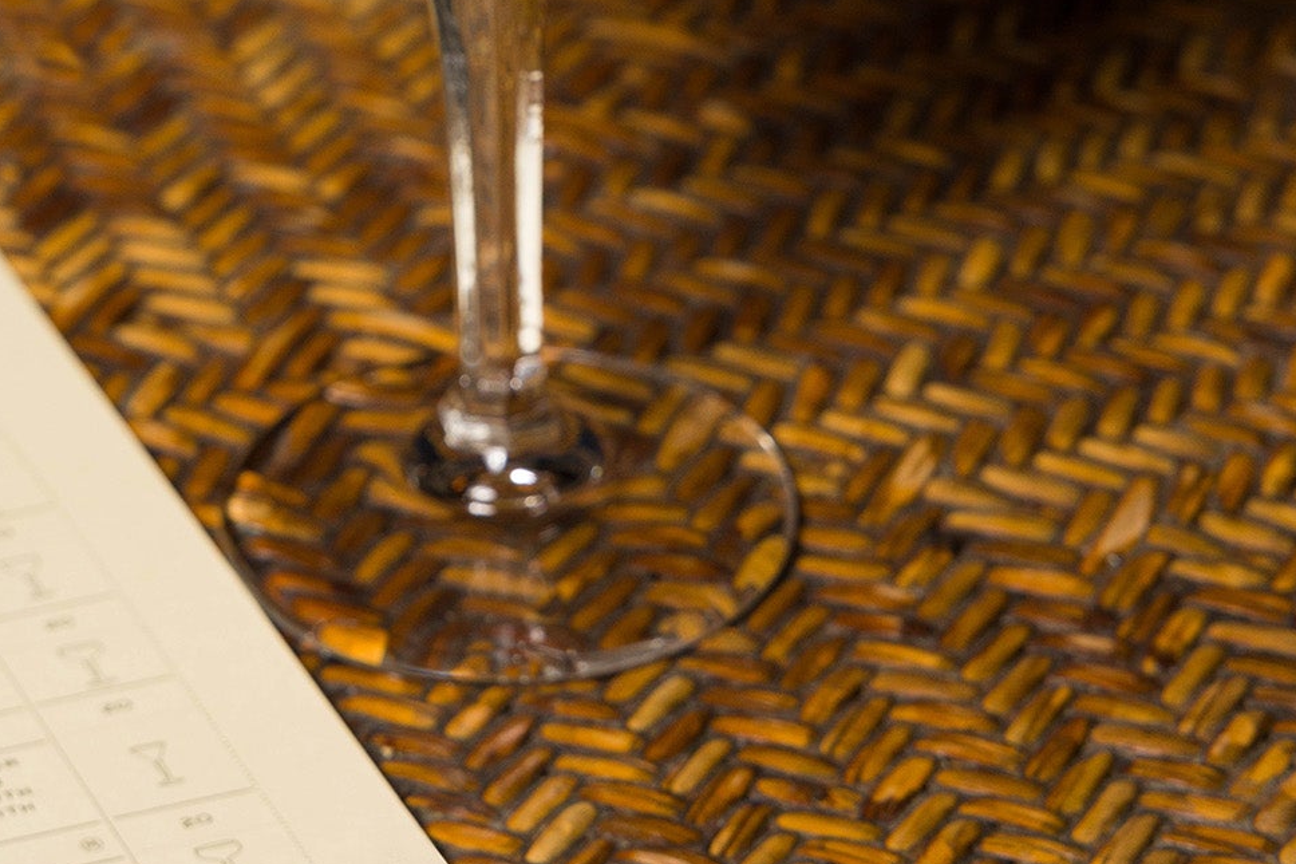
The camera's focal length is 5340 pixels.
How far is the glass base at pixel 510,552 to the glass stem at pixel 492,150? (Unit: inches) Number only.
1.9
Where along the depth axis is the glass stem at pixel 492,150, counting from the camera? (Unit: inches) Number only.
25.1
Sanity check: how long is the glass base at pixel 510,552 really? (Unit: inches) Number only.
2.7
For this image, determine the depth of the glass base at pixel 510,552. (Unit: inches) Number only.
25.3
